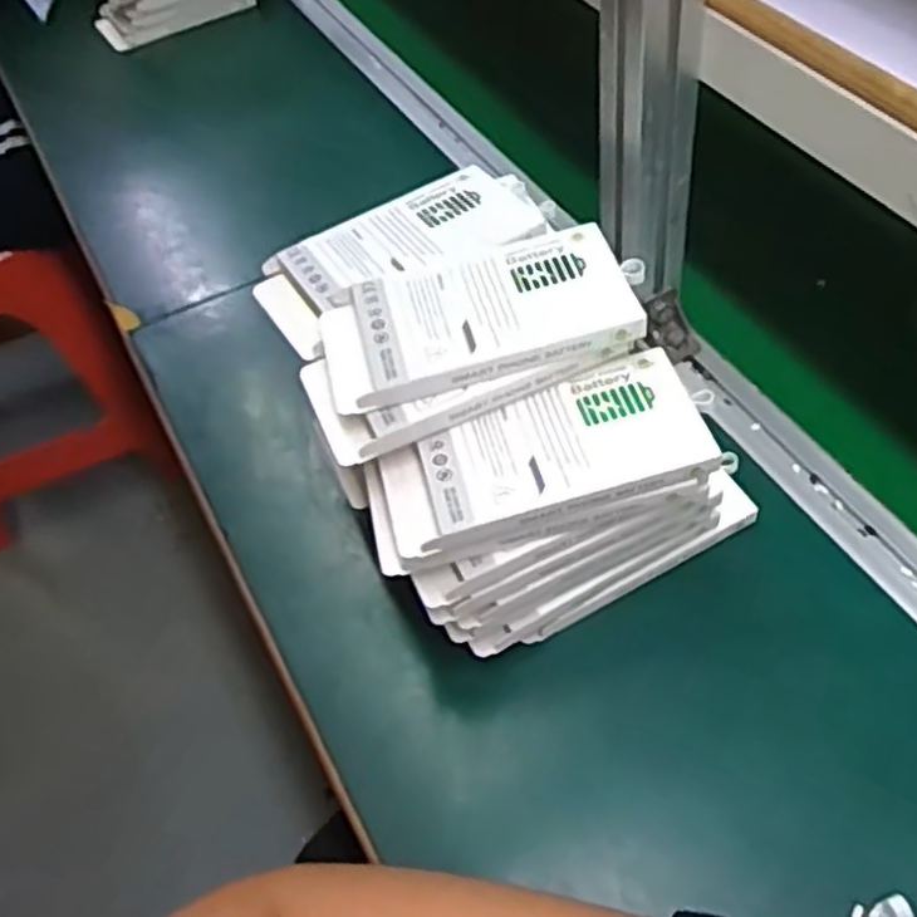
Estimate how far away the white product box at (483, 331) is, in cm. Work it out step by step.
Edge pixels: (326, 358), (628, 282)
Actual size ~ 15.7 cm
Size in the image = sqrt((628 - 326)**2 + (358 - 282)**2) = 311 px
Focal length ~ 870 px
Distance = focal length * actual size / size in the image = 870 * 15.7 / 311 = 43.9 cm
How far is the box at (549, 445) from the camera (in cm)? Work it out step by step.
Edge pixels: (391, 519), (698, 411)
Actual size ~ 15.6 cm
Size in the image = sqrt((698 - 391)**2 + (519 - 411)**2) = 325 px
Distance = focal length * actual size / size in the image = 870 * 15.6 / 325 = 41.8 cm
